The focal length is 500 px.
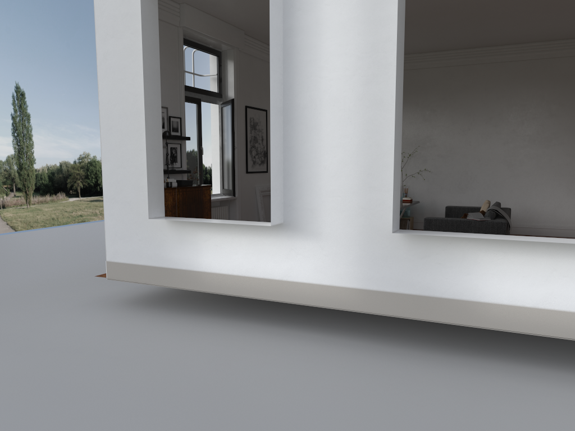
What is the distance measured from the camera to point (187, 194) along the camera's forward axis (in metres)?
7.09

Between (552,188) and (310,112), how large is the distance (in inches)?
292

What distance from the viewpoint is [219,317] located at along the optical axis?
6.30 meters

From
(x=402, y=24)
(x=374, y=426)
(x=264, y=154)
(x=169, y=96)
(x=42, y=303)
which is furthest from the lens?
(x=264, y=154)

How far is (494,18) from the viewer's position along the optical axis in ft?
28.1

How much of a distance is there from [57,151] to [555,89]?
1010 cm

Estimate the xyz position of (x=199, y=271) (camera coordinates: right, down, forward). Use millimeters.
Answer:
(-1066, 553, 6042)

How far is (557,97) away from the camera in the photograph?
33.4 feet

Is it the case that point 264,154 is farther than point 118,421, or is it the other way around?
point 264,154

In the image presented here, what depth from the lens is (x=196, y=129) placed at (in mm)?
8815

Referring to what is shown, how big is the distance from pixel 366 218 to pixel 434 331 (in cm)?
172

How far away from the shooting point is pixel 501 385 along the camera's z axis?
4.36 m

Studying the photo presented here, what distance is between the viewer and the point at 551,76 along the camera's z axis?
1017 centimetres

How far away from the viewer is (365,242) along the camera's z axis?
201 inches

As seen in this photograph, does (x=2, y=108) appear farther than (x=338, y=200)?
Yes

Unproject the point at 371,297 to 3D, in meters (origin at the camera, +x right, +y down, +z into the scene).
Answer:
(0.87, 0.74, 5.14)

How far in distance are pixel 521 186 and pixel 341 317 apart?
6.45 metres

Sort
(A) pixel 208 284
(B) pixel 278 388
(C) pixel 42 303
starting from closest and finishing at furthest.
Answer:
1. (B) pixel 278 388
2. (A) pixel 208 284
3. (C) pixel 42 303

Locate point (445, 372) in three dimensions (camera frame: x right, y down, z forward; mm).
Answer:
(1470, 1358, 4629)

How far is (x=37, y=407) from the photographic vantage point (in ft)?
13.1

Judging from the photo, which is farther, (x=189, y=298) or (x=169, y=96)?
(x=169, y=96)

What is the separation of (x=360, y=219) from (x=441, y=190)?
688 cm

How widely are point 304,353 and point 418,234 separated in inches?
66.3
